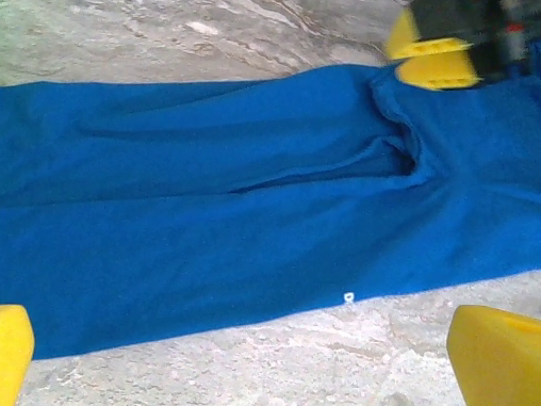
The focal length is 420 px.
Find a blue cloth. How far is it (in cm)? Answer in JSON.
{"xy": [138, 213], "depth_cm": 33.4}
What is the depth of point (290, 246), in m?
0.345
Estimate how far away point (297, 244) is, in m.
0.347
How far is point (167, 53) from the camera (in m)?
0.402
